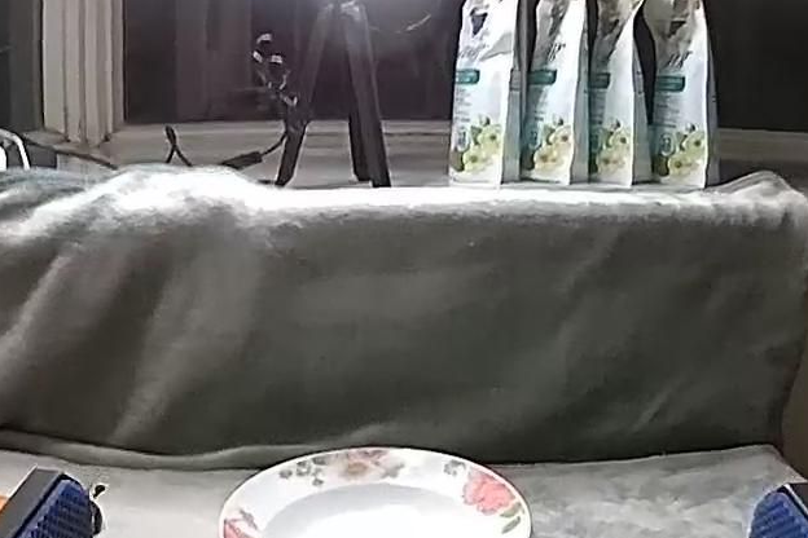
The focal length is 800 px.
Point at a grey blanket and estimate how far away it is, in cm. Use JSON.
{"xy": [148, 312], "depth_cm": 56.0}
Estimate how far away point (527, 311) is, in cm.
56.1
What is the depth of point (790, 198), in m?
0.56
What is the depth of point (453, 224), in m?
0.55
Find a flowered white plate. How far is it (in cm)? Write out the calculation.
Location: (342, 528)
Opposite edges: (220, 530), (530, 530)
Span in the image = 530 - 220 = 310 px
Real span ≈ 17.9 cm
Distance from the camera = focal length * real span / span in the image = 800 * 17.9 / 310 = 46.2 cm
